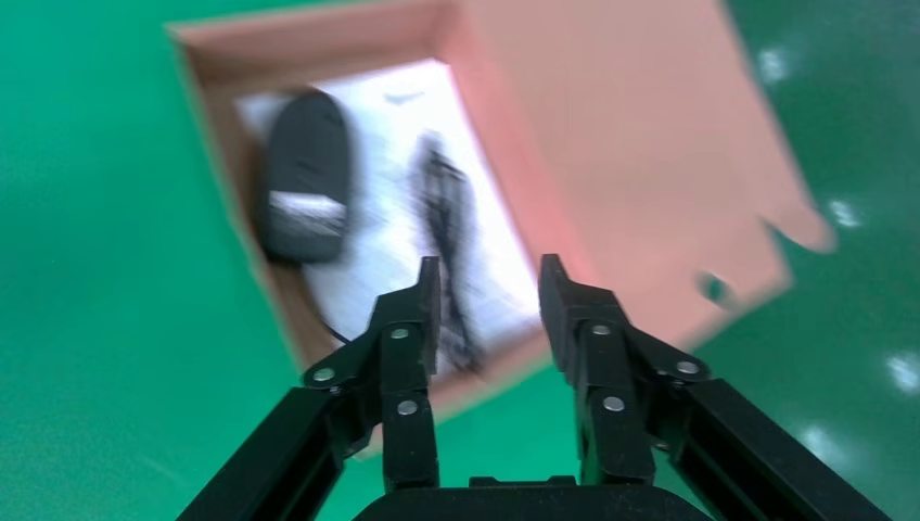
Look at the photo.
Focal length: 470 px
- Is the mouse at 306,179 more than 0.08 meters wide, edge to edge?
- nope
- How long is the mouse at 306,179 from one end to the other (m)? No need to be exact.
- roughly 0.11 meters
